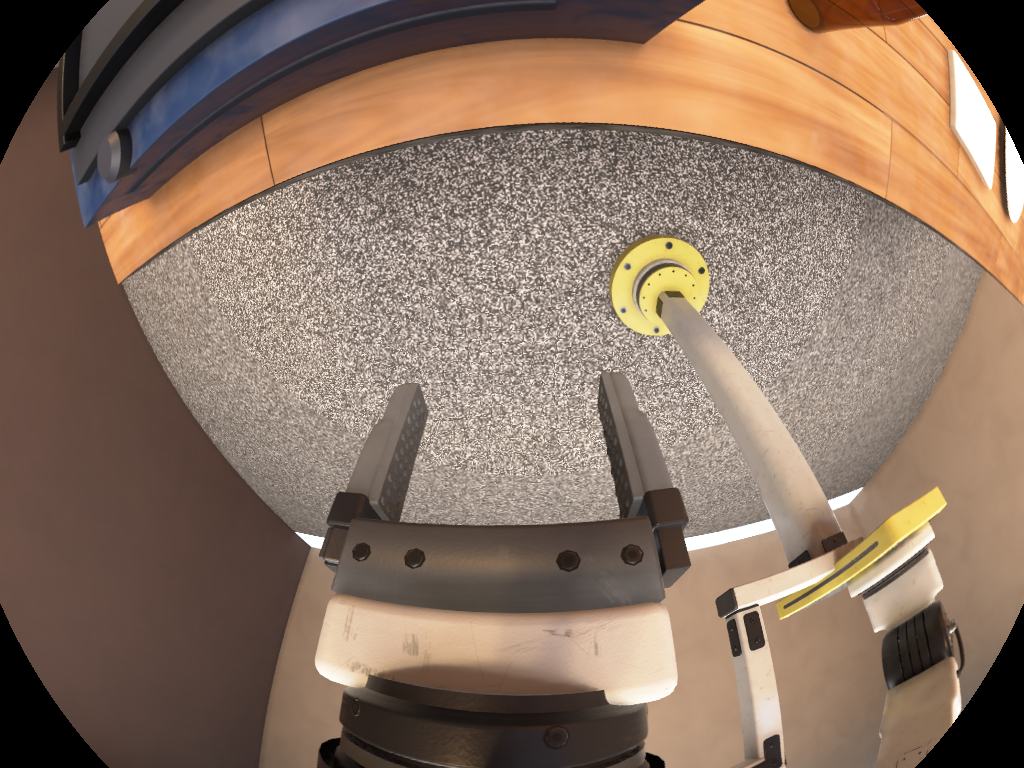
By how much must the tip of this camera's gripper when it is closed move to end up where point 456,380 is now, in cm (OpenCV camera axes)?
(-22.1, -1.8, 120.1)

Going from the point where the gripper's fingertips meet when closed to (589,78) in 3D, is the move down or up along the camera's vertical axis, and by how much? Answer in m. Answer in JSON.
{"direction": "up", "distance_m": 0.218}

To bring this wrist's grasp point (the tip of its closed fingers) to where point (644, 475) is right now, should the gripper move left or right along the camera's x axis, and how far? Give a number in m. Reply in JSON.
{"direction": "right", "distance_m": 0.037}

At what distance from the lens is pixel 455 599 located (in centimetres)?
5.4

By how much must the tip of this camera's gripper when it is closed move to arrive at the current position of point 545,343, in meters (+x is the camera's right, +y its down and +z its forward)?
(0.123, -0.151, 1.082)

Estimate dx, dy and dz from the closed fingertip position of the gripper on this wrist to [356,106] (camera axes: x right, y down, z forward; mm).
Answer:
(-116, -213, 42)

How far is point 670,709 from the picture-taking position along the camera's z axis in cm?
142.4

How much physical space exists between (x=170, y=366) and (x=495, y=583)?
2.50 meters

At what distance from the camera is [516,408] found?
1.42 m

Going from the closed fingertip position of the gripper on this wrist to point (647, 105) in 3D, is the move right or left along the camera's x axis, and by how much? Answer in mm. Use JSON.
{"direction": "right", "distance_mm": 99}

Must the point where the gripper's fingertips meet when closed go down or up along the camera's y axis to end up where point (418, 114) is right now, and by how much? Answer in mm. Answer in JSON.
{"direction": "up", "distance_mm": 199}

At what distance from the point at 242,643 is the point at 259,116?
3.29m

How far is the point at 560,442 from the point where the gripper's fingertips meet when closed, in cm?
145.8

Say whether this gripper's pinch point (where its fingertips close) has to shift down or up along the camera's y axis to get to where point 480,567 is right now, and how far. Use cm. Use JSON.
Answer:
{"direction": "down", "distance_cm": 3.3}

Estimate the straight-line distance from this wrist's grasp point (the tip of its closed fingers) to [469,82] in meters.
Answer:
0.22

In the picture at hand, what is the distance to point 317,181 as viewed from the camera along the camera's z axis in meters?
0.83

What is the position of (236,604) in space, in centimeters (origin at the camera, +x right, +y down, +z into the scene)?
(-216.4, 173.2, 158.6)

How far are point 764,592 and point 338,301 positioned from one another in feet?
4.51

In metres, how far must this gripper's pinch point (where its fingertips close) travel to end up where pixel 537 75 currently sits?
0.22

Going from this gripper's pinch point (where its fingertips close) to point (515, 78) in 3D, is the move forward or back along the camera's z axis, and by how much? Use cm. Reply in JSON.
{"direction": "forward", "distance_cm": 3.5}
